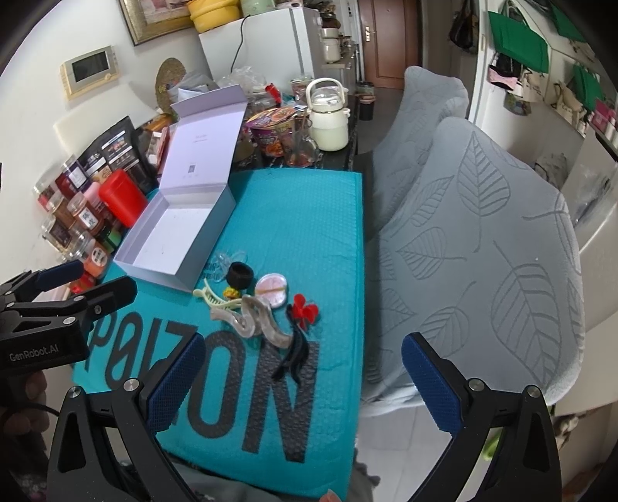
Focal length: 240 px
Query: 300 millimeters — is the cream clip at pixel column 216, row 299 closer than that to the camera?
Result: No
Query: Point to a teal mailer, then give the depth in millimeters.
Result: column 301, row 231, 429 millimeters
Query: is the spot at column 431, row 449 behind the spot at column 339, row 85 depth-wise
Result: Yes
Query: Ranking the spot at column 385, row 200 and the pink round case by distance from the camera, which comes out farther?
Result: spot at column 385, row 200
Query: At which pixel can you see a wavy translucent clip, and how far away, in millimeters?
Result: column 259, row 321, 319 millimeters
